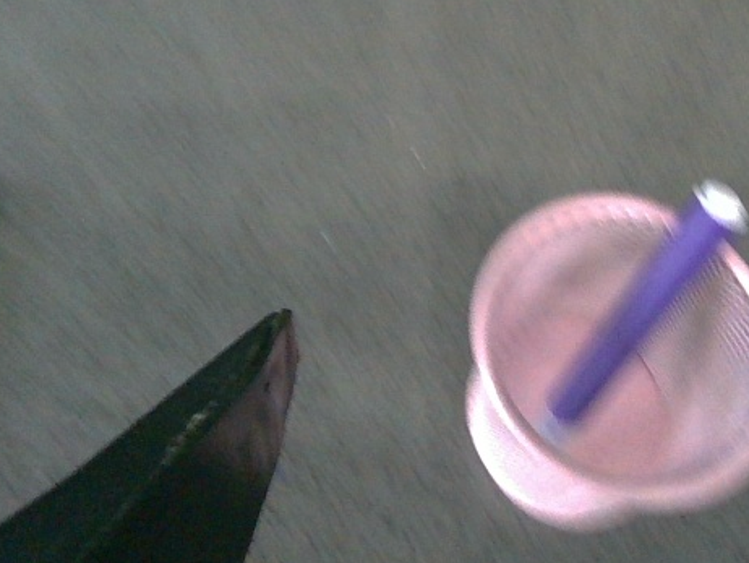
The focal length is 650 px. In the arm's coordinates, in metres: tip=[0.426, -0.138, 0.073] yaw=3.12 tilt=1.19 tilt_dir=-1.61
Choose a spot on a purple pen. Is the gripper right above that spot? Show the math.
Purple pen: pixel (636, 317)
Where the gripper would land: (456, 545)
Offset right in the image ≈ 0.048 m
Offset up in the image ≈ 0.048 m
Image right, in the arm's axes = (cos(yaw), sin(yaw)) = (cos(3.12), sin(3.12)) = (-1.000, 0.022)
Image up, in the arm's axes = (-sin(yaw), cos(yaw)) = (-0.022, -1.000)
Move = offset right × image right + offset up × image up = 0.048 × (-1.000, 0.022) + 0.048 × (-0.022, -1.000) = (-0.049, -0.047) m
Goal = tip + move = (0.426, -0.138) + (-0.049, -0.047) = (0.377, -0.185) m
Distance to move = √((-0.049)² + (-0.047)²) = 0.068 m
Lined up (within 0.02 m)? 0.068 ≥ 0.02, so no
